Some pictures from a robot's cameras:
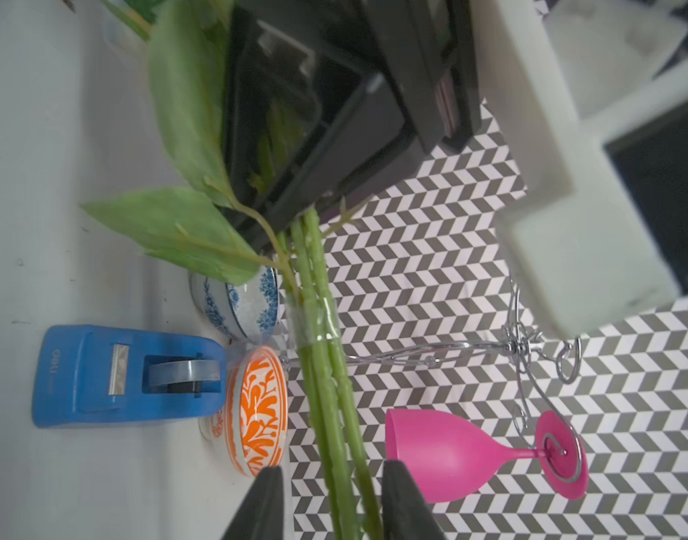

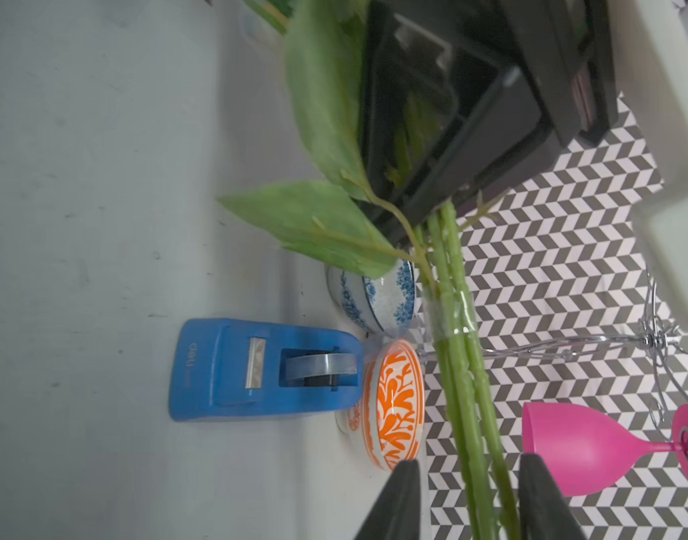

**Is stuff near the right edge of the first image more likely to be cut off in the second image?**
yes

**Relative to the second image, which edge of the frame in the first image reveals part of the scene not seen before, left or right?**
right

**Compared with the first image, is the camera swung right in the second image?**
no

